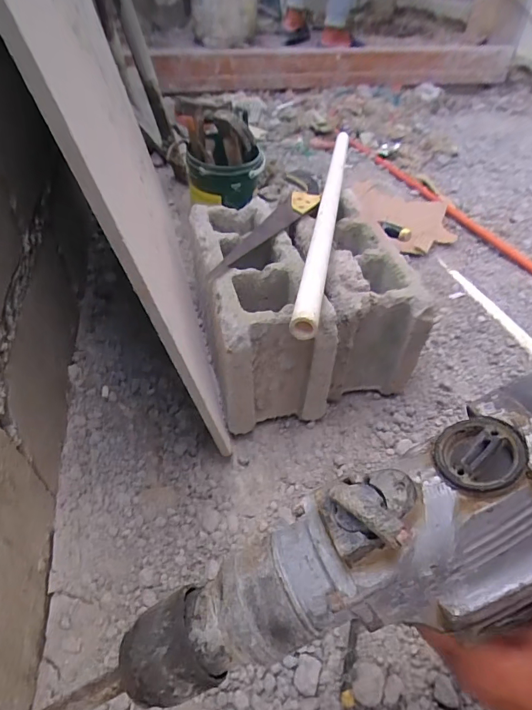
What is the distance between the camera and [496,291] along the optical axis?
3.198 ft

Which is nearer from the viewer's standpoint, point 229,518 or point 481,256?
point 229,518

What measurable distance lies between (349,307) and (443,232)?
0.710 metres

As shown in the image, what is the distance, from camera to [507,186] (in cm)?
146.1

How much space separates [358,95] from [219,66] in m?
0.727

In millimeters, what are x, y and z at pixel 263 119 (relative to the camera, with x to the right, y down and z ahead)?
(-11, -988, 1780)

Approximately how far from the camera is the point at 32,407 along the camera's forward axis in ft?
1.655

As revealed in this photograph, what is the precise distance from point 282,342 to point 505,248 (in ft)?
2.975

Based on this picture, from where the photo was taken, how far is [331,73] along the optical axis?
207.6cm

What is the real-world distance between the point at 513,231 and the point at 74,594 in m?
1.336

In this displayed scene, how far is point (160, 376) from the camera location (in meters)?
0.710

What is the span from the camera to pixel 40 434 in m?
0.516

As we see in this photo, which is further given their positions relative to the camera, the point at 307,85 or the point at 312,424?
the point at 307,85

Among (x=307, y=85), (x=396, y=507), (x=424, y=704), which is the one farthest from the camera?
(x=307, y=85)

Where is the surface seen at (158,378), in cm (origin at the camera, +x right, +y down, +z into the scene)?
(-17.9, 4.0, 70.9)

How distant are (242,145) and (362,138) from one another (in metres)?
0.910

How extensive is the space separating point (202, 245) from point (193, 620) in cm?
55.6

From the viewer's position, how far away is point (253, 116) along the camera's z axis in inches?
70.40

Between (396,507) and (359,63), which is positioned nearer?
(396,507)

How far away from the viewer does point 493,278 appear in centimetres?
101.3

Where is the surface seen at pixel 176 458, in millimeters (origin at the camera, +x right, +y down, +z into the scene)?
(-127, 148, 606)

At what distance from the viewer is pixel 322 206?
29.01 inches

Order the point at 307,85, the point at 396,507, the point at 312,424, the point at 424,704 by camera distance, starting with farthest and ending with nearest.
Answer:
the point at 307,85, the point at 312,424, the point at 424,704, the point at 396,507
